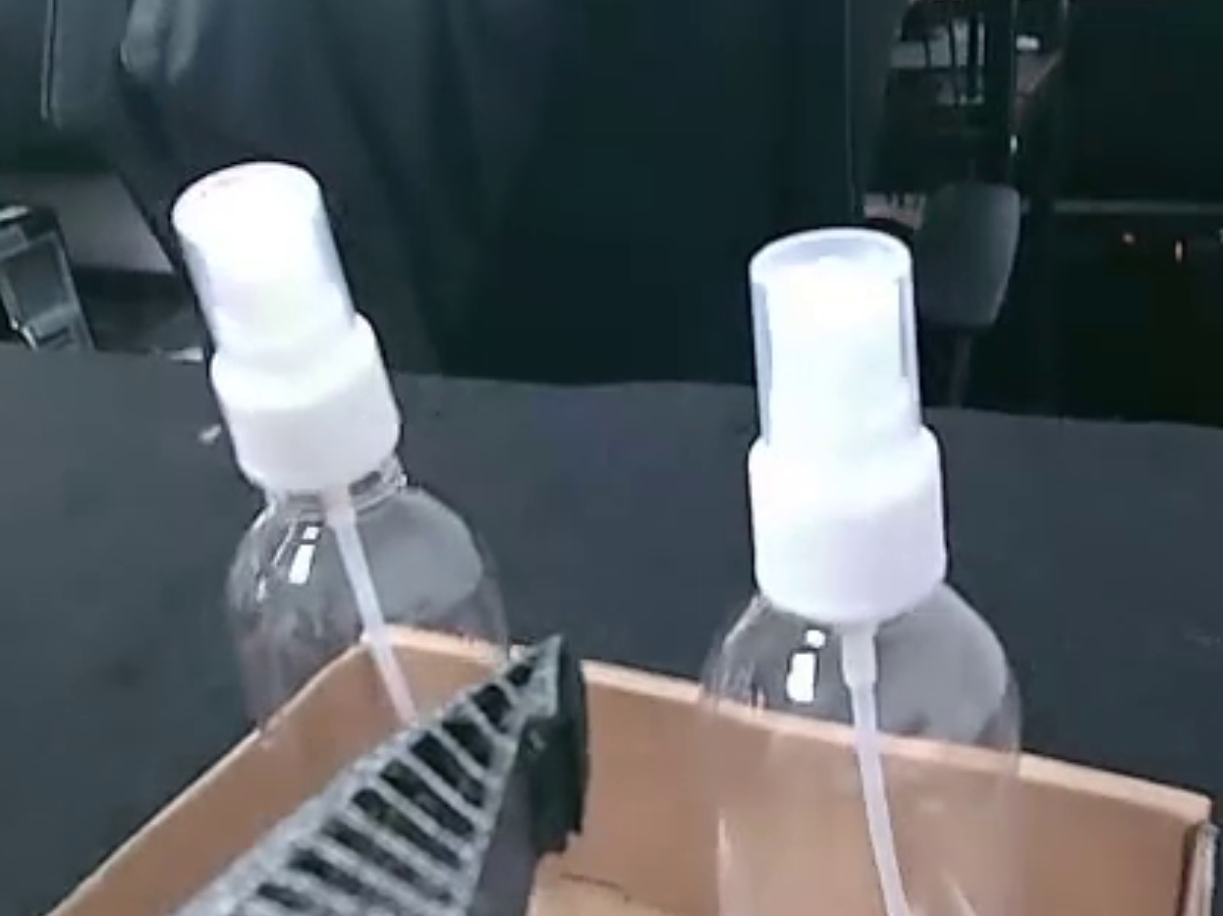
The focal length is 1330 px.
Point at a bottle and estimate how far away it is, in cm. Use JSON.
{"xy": [355, 558], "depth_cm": 18.9}
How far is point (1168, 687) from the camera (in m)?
0.279
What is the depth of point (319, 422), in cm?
18.0
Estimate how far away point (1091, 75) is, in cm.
158.8
